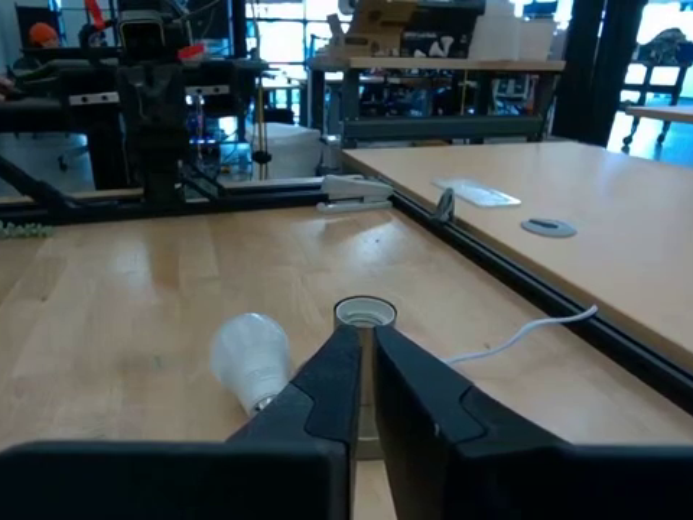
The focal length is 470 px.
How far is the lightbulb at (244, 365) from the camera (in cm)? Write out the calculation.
Real span ≈ 5.6 cm
Opposite edges: (222, 384), (284, 331)
Apparent span = √((284 - 222)² + (384 - 331)²) = 82 px
Depth = focal length × real span / apparent span = 470 × 5.6 / 82 = 32.1 cm
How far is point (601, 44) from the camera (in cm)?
323.5
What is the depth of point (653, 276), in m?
0.531
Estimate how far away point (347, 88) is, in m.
2.280
